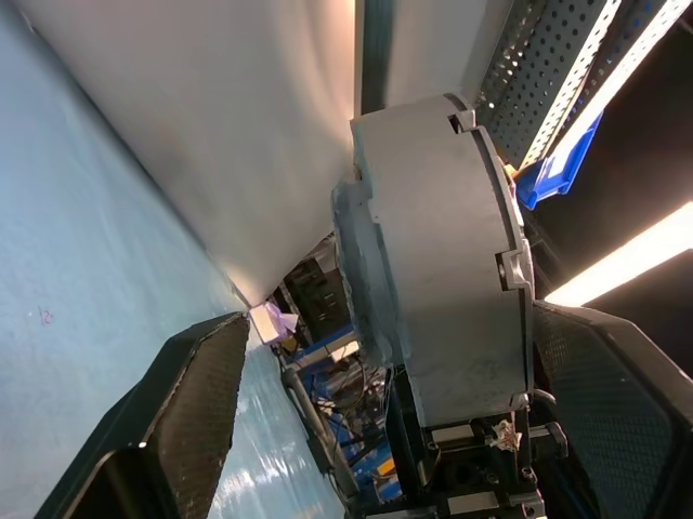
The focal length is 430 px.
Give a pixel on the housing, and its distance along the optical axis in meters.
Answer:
(455,248), 0.096 meters

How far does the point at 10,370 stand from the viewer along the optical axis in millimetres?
199

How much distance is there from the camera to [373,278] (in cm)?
10.1

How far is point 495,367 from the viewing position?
10.6cm

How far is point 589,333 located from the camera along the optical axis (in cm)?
7.8

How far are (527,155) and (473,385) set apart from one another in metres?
0.881

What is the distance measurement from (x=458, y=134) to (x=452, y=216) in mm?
22

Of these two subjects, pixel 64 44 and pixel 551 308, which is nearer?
pixel 551 308

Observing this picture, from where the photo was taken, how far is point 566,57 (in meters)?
0.696

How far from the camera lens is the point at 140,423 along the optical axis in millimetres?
63

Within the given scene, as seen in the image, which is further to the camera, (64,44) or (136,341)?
(64,44)

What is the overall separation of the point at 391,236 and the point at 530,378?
5.2 centimetres

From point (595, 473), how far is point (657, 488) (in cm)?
1.7

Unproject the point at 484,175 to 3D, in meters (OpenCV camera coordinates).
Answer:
(0.031, -0.022, 0.099)

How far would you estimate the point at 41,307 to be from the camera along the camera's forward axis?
0.244 metres

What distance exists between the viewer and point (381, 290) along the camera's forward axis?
101mm

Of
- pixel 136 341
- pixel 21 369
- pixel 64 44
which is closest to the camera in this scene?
pixel 21 369

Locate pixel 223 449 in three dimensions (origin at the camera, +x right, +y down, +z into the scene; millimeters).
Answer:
(-27, 38, 90)
